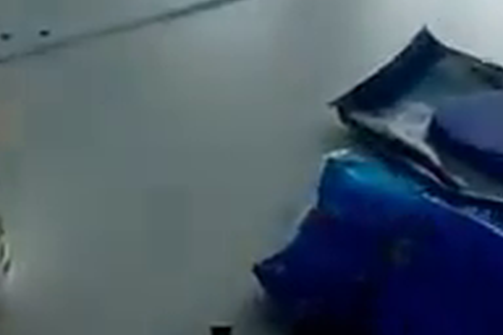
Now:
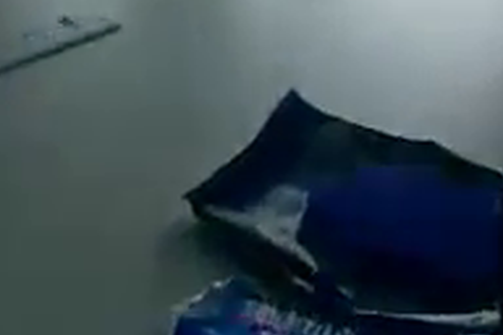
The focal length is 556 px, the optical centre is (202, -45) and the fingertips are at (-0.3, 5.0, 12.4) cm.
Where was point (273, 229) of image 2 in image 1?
[403, 131]
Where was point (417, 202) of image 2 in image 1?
out of view
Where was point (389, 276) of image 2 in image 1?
[497, 171]
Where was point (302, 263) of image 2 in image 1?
[426, 157]
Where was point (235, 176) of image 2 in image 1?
[372, 90]
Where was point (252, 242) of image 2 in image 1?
[385, 139]
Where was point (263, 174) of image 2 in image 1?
[395, 91]
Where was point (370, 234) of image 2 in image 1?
[483, 139]
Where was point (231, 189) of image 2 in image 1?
[369, 100]
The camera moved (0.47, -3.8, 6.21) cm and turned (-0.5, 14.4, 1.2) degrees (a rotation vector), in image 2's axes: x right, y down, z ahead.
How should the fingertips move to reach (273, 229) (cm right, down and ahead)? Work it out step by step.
Same point in image 1: (403, 131)
Lens distortion: too large to triangulate
Depth by eye: about 24.6 cm
Right of the camera: about 3.5 cm
Down from the camera: about 13.3 cm
From the fingertips = (right, down, depth) - fingertips = (3.5, 13.3, 24.6) - (-0.3, 5.0, 12.4) = (3.8, 8.3, 12.2) cm
Between the fingers? no
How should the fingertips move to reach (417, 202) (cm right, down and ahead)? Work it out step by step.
Same point in image 1: out of view, so can't triangulate
Depth by eye: about 25.3 cm
Right of the camera: about 11.2 cm
Down from the camera: about 12.8 cm
From the fingertips = (right, down, depth) - fingertips = (11.2, 12.8, 25.3) - (-0.3, 5.0, 12.4) = (11.5, 7.8, 12.9) cm
Between the fingers? no
